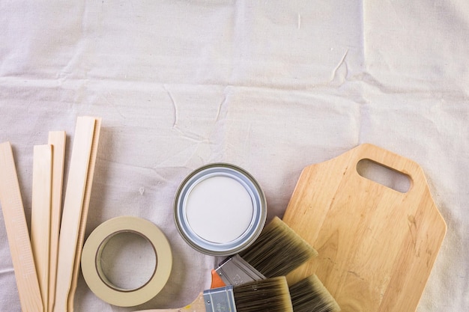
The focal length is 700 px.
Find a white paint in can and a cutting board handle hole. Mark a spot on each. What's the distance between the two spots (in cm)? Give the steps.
White paint in can: at (219, 209), depth ~ 83.1 cm
Cutting board handle hole: at (383, 175), depth ~ 90.3 cm
Gap across the image ~ 21.5 cm
Depth gap = 90.3 - 83.1 = 7.2 cm
Total distance = sqrt(gap across the image**2 + depth gap**2) = sqrt(21.5**2 + 7.2**2) = 22.7 cm
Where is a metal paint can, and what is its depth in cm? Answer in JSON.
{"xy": [219, 209], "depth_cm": 83.1}
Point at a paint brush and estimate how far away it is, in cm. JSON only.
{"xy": [265, 257], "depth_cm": 83.8}
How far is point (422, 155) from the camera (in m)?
0.915
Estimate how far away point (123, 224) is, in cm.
85.6
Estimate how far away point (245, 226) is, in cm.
82.7
